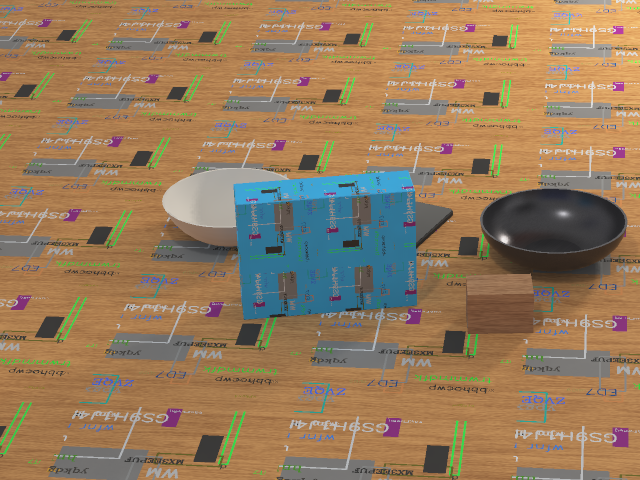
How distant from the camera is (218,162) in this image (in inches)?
107.30

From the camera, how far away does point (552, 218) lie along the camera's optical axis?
247.7cm

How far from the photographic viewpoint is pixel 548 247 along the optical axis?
2.431 m

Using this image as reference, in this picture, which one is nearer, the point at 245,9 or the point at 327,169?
the point at 327,169

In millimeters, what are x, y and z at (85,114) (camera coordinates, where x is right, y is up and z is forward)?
(-372, 199, 2909)

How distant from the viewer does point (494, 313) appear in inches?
87.82

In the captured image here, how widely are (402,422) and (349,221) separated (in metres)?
0.295

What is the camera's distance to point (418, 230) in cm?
248.2

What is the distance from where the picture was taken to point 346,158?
8.922ft

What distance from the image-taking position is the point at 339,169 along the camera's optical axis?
2.686m

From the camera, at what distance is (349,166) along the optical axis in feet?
8.839

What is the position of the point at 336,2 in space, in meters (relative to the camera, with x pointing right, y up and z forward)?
(0.030, 0.431, 3.327)

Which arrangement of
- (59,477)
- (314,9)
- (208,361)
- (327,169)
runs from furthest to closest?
(314,9), (327,169), (208,361), (59,477)

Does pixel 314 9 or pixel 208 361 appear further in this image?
pixel 314 9

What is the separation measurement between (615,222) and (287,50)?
883 millimetres

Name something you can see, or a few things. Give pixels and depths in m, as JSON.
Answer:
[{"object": "bowl", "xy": [553, 228], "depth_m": 2.469}]

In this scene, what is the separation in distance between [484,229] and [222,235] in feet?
1.134

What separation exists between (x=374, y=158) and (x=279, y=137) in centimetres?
16.9
